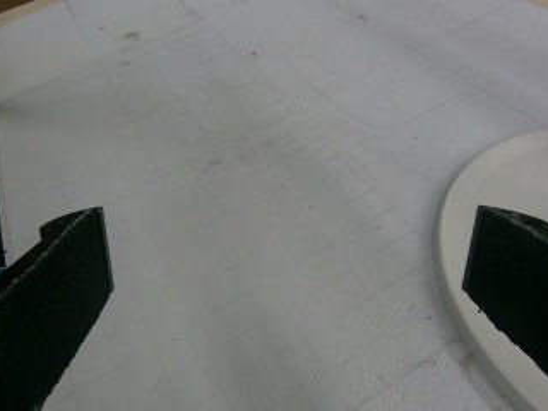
Euclidean distance the point at (346, 334) to the point at (283, 185) (centimetres):
10.8
farther object (the point at (346, 334) | the point at (26, 276)):
point at (346, 334)
camera-to-point at (283, 185) distance (centimetres):
26.1
the point at (329, 307) distance from the point at (406, 271) (centimetres):
4.9
the point at (406, 271) vs the point at (28, 276) depth delta (centimetres):
15.7
the point at (461, 187) to the point at (26, 276) straight line (centimetres):
23.4
